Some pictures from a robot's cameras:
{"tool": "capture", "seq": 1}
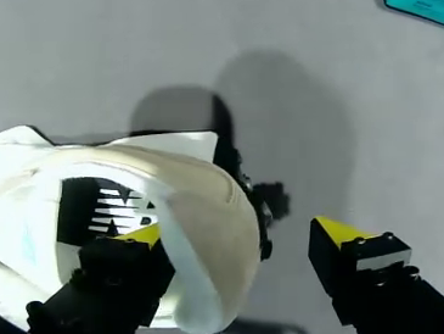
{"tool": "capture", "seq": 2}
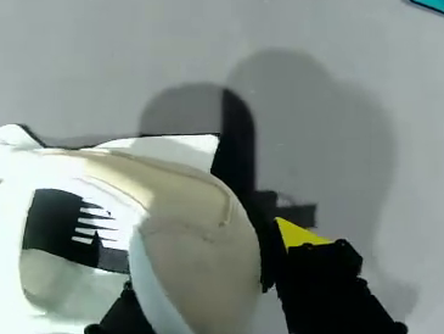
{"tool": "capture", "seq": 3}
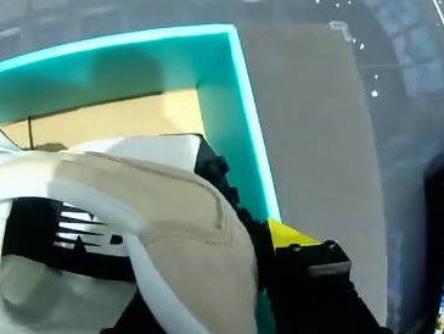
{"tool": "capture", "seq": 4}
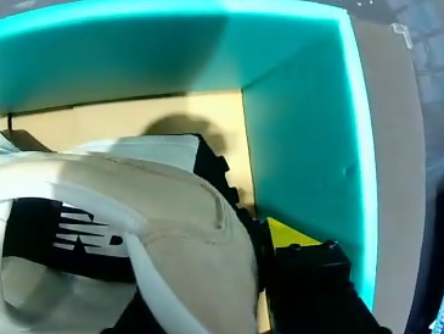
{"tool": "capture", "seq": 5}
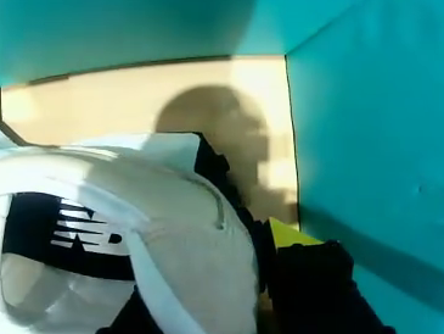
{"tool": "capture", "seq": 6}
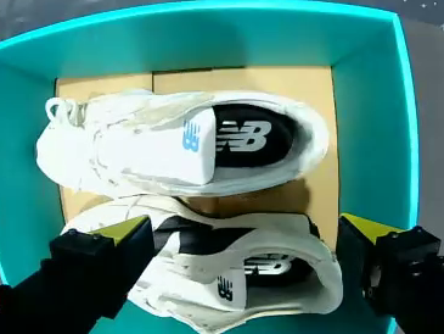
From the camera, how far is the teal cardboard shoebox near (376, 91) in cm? 19.0 cm
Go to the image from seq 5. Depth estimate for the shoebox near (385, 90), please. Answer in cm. 7.4 cm
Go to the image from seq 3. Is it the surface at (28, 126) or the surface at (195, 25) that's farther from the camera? the surface at (195, 25)
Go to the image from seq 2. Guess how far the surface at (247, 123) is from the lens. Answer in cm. 15.4 cm
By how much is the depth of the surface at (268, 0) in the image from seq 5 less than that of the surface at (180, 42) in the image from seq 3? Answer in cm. 8.9 cm
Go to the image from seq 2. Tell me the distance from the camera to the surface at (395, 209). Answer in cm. 15.8 cm
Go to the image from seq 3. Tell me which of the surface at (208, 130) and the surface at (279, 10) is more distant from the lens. the surface at (279, 10)
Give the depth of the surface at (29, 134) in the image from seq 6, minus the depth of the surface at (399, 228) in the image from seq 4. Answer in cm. -5.7 cm
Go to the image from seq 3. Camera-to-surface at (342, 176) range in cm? 36.6 cm
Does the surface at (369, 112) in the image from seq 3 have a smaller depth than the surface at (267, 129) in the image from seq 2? no
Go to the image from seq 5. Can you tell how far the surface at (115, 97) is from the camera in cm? 14.7 cm
